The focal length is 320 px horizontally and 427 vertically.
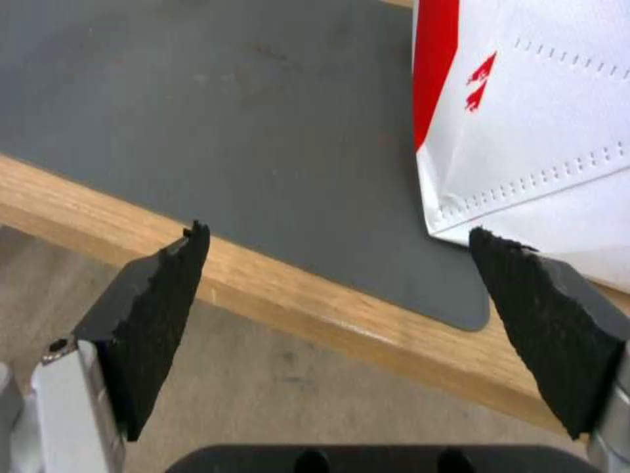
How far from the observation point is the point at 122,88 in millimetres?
304

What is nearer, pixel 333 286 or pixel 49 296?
pixel 333 286

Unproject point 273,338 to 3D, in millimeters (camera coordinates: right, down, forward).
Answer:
(-129, 232, 987)

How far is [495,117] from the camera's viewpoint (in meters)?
0.170

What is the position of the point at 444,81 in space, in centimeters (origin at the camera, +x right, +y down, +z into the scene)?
(7.6, -6.9, 18.5)

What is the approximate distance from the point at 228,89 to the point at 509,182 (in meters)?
0.251

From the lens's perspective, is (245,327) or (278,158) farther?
(245,327)

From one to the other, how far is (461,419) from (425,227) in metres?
0.827

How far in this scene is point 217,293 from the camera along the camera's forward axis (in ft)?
0.664

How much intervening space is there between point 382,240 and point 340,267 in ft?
0.118

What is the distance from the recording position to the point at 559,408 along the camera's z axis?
85 millimetres

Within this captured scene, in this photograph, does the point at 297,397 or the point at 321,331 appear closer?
the point at 321,331

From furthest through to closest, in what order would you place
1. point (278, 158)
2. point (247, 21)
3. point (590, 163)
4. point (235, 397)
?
point (235, 397)
point (247, 21)
point (278, 158)
point (590, 163)

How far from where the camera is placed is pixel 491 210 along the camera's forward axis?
0.196 metres

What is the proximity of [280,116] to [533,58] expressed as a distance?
198 millimetres

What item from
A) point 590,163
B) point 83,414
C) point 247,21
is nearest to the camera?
point 83,414

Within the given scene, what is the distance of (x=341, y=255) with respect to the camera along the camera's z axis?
0.214 metres

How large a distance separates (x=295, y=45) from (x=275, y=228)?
22.0 centimetres

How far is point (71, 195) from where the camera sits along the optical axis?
22.8cm

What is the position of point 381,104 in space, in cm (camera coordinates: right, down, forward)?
(6.6, -9.9, 31.4)

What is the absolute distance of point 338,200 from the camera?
0.241 m

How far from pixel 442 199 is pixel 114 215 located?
0.223m

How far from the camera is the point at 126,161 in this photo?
0.823 feet
